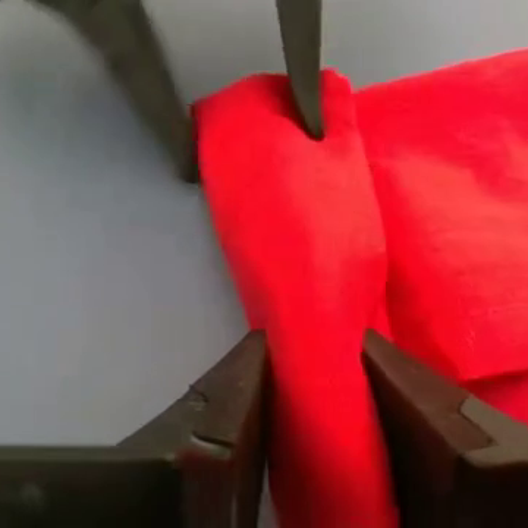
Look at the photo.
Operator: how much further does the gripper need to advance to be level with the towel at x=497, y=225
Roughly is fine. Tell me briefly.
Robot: Looks like 4cm.
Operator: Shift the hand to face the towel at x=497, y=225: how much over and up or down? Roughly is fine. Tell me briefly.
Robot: Move 6cm right and 2cm up.
